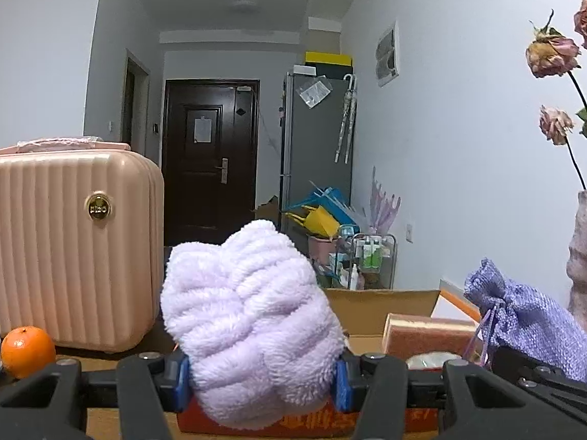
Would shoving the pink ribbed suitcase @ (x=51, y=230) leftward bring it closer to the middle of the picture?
No.
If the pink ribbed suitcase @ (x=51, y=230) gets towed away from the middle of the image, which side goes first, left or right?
Left.
